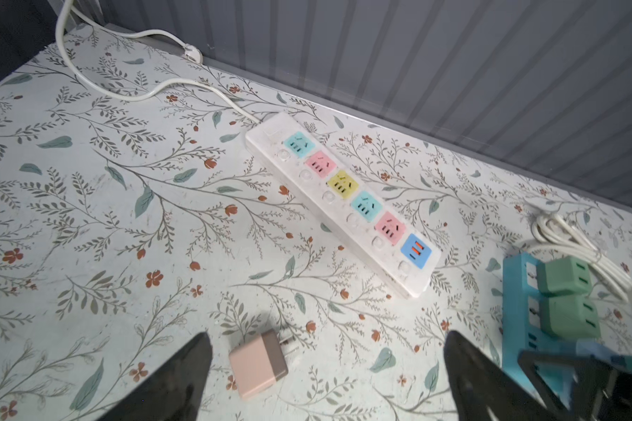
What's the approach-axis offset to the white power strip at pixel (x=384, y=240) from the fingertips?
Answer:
~19.1 centimetres
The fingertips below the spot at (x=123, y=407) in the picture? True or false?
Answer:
false
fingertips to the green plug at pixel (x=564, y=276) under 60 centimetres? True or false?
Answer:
true
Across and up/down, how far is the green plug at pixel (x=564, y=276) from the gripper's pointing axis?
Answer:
right: 30.3 centimetres / down: 11.7 centimetres
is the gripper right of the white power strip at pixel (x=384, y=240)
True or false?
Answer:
false
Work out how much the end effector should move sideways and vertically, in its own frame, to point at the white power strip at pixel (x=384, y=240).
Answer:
right: 7.5 centimetres / down: 7.9 centimetres
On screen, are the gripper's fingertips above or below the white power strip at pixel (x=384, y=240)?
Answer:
below
